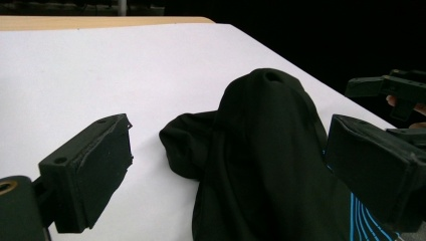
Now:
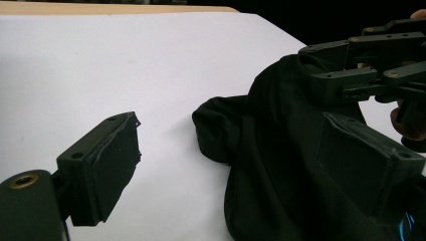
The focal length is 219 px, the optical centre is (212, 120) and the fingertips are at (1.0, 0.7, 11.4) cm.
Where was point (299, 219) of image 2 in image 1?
[262, 232]
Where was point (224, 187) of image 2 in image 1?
[193, 203]
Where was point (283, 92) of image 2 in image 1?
[251, 108]
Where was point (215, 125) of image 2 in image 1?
[182, 142]
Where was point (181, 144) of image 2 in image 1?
[150, 161]
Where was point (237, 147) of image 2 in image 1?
[205, 163]
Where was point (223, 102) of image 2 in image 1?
[192, 119]
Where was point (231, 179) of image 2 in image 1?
[199, 195]
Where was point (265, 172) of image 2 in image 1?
[229, 188]
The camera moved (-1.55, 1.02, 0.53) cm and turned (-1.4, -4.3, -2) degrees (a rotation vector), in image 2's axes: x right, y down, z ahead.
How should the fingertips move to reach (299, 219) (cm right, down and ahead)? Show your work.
In image 1: (262, 232)
Lens distortion: small
Corrected for the turn = (262, 232) rotated by (1.4, 4.3, 2) degrees = (275, 229)
Parallax in x = 275 - 299 = -24 px
Pixels from centre = 275 - 212 = 63 px
Depth = (focal length * move right - pixels from centre * move ahead) / parallax = (219 * (-1.55) - 63 * 0.53) / (-24) = (-339.45 - 33.39) / (-24) = -372.84 / (-24) = 15.5 cm
Right of the camera = (x - centre x) * depth / focal length = (299 - 212) * 15.5 / 219 = 6.2 cm
Down from the camera = (y - centre y) * depth / focal length = (219 - 120) * 15.5 / 219 = 7.0 cm
Offset = (right, down, depth) - fingertips = (6.2, 7.0, 15.5) - (1.0, 0.7, 11.4) = (5.2, 6.3, 4.1) cm
If I closed now, would that point be between the fingertips? no
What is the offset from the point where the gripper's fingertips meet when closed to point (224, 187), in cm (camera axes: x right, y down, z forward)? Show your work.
In image 1: (193, 203)
Lens distortion: small
Corrected for the turn = (193, 203) rotated by (1.4, 4.3, 2) degrees = (207, 196)
Parallax in x = 207 - 224 = -17 px
Pixels from centre = 207 - 212 = -5 px
Depth = (focal length * move right - pixels from centre * move ahead) / parallax = (219 * (-1.55) - (-5) * 0.53) / (-17) = (-339.45 - (-2.65)) / (-17) = -336.8 / (-17) = 19.8 cm
Right of the camera = (x - centre x) * depth / focal length = (224 - 212) * 19.8 / 219 = 1.1 cm
Down from the camera = (y - centre y) * depth / focal length = (187 - 120) * 19.8 / 219 = 6.1 cm
Offset = (right, down, depth) - fingertips = (1.1, 6.1, 19.8) - (1.0, 0.7, 11.4) = (0.1, 5.4, 8.4) cm
If I closed now, would that point be between the fingertips? no
